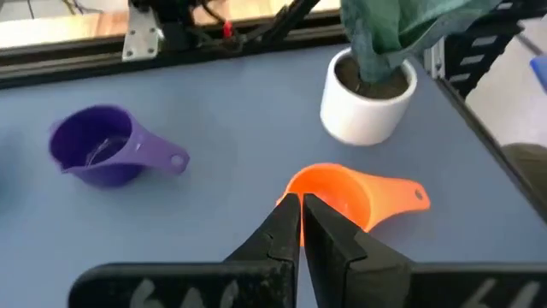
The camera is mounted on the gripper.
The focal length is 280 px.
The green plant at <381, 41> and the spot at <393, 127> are 117 mm apart.
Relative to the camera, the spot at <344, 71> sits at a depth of 320 mm.
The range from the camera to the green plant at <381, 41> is 246 mm.
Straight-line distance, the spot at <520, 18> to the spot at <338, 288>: 654 mm.
